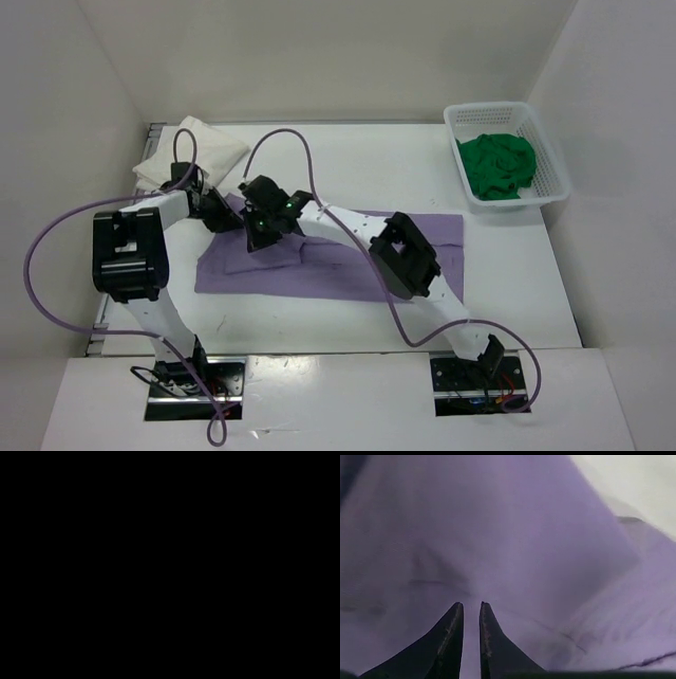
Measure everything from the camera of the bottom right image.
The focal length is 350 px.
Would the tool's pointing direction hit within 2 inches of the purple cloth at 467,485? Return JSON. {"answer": true}
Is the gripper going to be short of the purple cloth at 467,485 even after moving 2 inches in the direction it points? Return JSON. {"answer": false}
